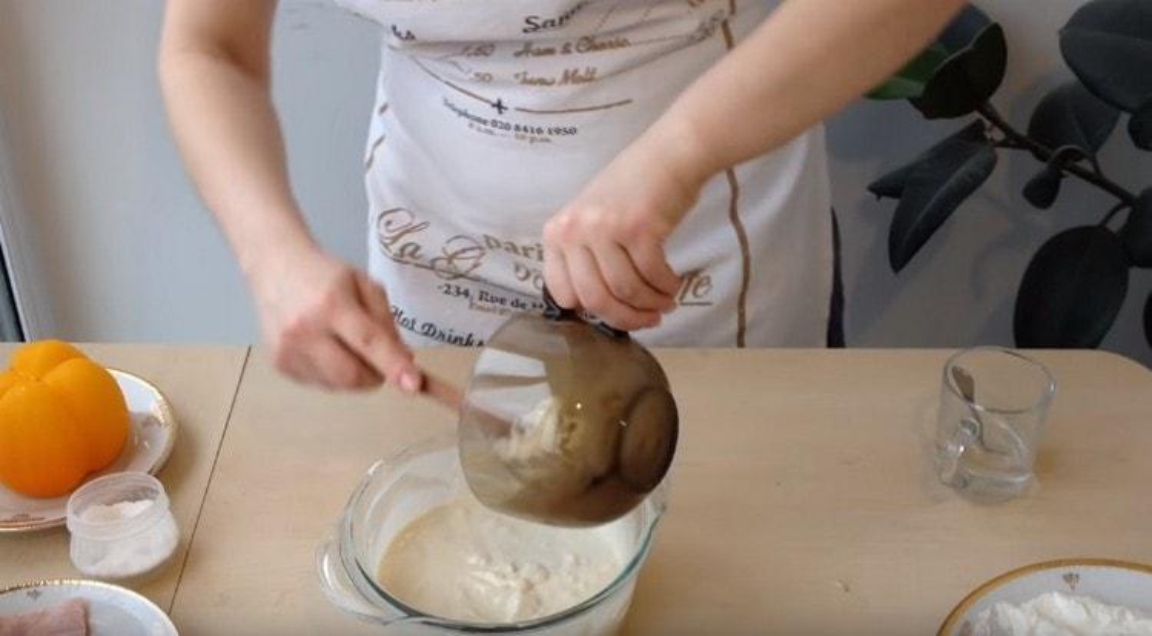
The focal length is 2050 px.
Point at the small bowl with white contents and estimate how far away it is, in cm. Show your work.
Location: (122, 527)
Endpoints: (69, 546), (169, 509)
Size in the image = √((169 - 69)² + (546 - 509)²) = 107 px
Real size ≈ 6.1 cm
Depth = focal length · real size / size in the image = 2050 · 6.1 / 107 = 116.9 cm
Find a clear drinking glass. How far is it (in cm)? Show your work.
Location: (991, 421)
Endpoints: (977, 498), (1003, 349)
Size in the image = √((1003 - 977)² + (498 - 349)²) = 151 px
Real size ≈ 9.2 cm
Depth = focal length · real size / size in the image = 2050 · 9.2 / 151 = 124.9 cm
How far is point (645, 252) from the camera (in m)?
1.064
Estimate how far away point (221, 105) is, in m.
1.240
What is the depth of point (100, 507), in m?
1.194
